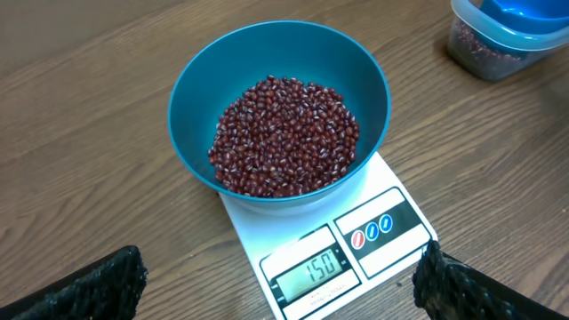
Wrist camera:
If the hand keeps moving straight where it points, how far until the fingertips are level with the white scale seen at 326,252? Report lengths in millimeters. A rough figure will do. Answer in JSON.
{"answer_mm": 115}
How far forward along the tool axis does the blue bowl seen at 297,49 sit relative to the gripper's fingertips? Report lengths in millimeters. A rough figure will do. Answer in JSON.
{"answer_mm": 216}
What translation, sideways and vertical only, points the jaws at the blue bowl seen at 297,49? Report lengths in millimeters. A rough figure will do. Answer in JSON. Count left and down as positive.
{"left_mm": -11, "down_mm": -47}
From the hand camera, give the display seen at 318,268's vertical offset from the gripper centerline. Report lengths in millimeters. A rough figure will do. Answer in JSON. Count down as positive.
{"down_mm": 114}
